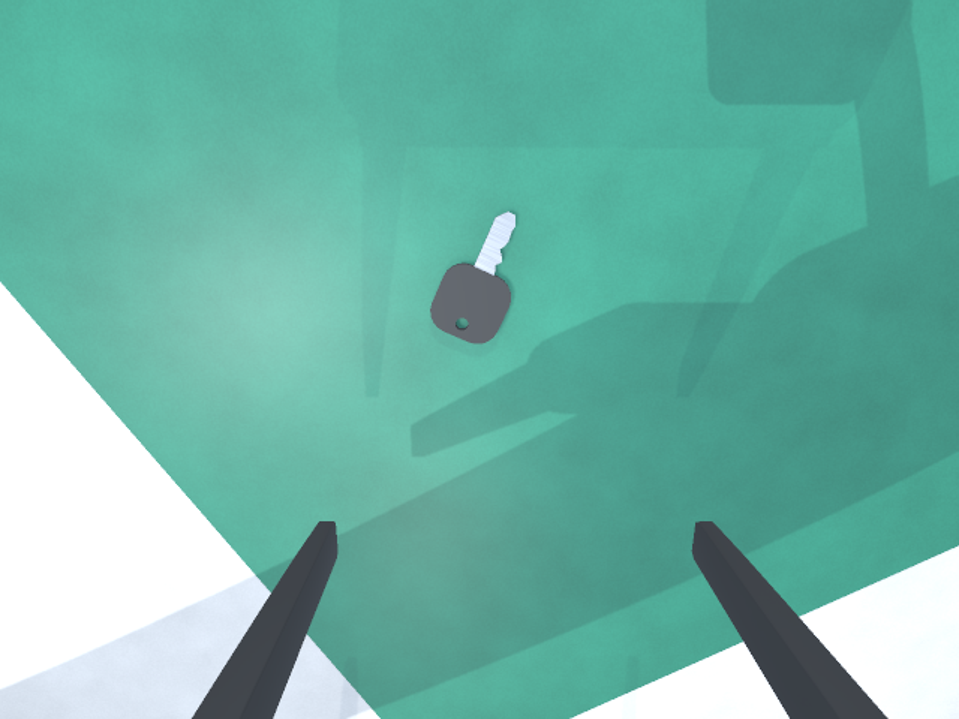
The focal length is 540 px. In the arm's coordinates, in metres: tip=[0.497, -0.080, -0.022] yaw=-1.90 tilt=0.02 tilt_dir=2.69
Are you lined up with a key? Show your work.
Key: pixel (475, 289)
Going straight down, the gripper lands at: (507, 461)
Error right in the picture: about -0.011 m
Error up in the picture: about 0.061 m
Picture right, in the arm's axes = (cos(yaw), sin(yaw)) = (cos(-1.90), sin(-1.90)) = (-0.323, -0.946)
Picture up, in the arm's axes = (-sin(yaw), cos(yaw)) = (0.946, -0.323)
Move = error right * picture right + error up * picture up = -0.011 * (-0.323, -0.946) + 0.061 * (0.946, -0.323) = (0.061, -0.009) m
New position = tip + move = (0.497, -0.080) + (0.061, -0.009) = (0.558, -0.089) m
Distance to move = sqrt(0.061^2 + (-0.009)^2) = 0.062 m
Lined up (within 0.02 m)? 0.062 >= 0.02, so no
